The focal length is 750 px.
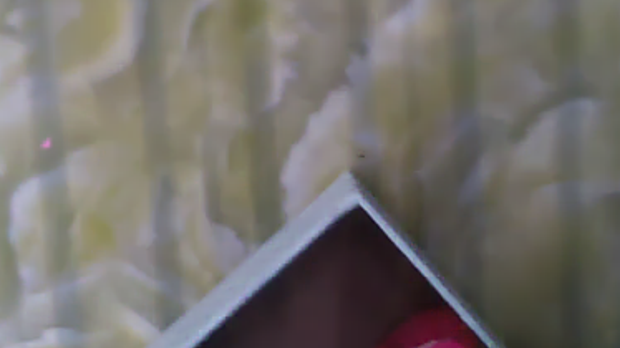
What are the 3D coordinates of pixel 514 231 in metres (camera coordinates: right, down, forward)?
(0.080, 0.022, 0.290)

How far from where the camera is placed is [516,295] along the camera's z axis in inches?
11.58

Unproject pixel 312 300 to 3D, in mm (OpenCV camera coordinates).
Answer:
(1, 50, 294)

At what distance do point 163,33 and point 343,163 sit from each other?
0.269 ft

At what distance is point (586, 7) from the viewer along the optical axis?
10.87 inches

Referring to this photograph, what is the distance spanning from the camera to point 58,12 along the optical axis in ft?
0.918

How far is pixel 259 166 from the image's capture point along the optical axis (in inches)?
11.32

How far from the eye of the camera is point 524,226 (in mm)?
290

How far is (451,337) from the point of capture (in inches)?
10.17

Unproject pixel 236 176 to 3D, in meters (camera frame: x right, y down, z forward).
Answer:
(-0.028, 0.001, 0.288)

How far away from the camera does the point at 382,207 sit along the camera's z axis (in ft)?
0.937

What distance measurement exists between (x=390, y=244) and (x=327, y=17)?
3.53 inches

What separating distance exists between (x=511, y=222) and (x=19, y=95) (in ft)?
0.630

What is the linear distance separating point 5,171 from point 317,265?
123 millimetres

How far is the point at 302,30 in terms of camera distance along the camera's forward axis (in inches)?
11.00

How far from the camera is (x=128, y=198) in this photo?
0.290 metres

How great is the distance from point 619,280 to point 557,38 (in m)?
0.099

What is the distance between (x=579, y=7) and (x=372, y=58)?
0.079 metres
